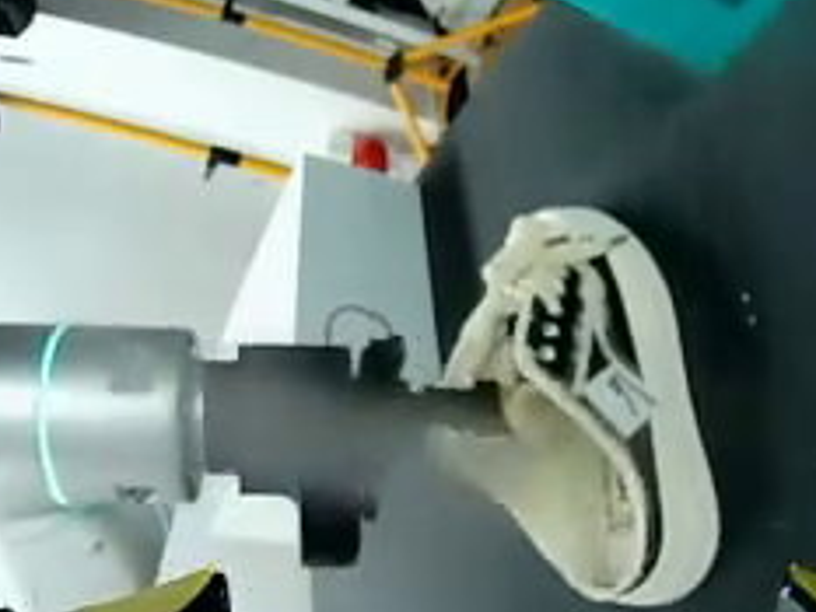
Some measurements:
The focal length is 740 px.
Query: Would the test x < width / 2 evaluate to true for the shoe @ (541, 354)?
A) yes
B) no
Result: B)
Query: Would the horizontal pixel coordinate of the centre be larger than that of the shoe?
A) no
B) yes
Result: A)
